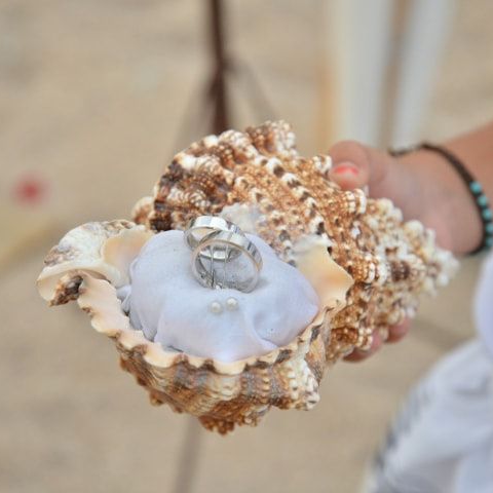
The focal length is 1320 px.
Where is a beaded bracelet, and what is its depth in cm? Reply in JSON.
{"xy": [471, 190], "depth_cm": 55.0}
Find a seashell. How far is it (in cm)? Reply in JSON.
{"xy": [296, 229], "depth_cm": 44.3}
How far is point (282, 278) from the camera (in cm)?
42.6
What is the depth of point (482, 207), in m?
0.55
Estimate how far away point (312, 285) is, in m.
0.44
